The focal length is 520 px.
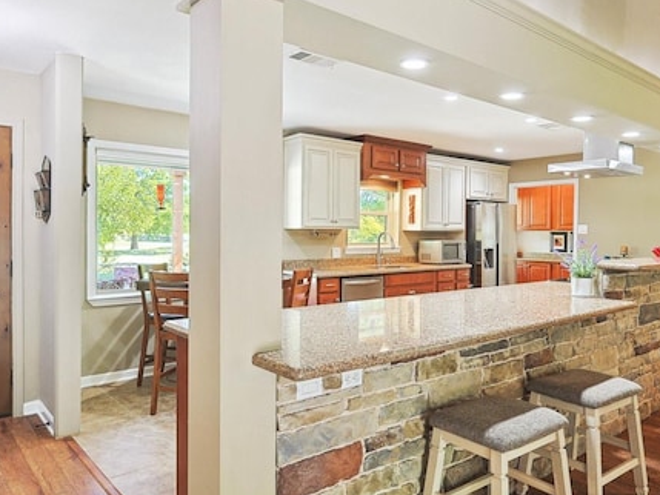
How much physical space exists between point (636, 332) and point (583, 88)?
1.77 m

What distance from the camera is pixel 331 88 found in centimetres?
382

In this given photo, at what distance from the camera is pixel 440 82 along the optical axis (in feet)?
8.02

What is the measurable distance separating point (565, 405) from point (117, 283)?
3.76m

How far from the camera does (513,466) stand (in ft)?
8.71

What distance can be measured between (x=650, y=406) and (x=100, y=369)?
428 centimetres

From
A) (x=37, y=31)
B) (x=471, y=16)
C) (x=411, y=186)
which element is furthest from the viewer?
(x=411, y=186)

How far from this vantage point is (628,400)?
2.56 m

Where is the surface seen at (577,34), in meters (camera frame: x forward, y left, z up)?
(2.70, -1.29, 1.11)

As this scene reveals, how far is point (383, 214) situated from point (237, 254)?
522 centimetres

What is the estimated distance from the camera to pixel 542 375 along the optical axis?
2.72m

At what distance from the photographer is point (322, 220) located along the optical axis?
5398 mm

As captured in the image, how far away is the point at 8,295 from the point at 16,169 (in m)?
0.88

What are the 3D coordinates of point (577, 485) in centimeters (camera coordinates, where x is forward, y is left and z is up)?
(274, -126, -121)

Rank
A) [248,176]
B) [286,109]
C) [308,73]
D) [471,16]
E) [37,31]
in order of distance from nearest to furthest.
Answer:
[248,176] → [471,16] → [37,31] → [308,73] → [286,109]

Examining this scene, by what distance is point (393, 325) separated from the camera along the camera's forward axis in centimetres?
207

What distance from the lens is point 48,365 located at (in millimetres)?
3521

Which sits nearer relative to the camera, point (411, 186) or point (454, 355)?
point (454, 355)

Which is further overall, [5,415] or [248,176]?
[5,415]

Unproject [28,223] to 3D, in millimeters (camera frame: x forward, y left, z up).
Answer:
(3693, 2137, 173)

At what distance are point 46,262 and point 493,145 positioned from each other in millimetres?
5038

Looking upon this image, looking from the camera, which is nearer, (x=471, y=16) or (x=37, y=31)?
(x=471, y=16)

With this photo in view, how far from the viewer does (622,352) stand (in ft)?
11.3
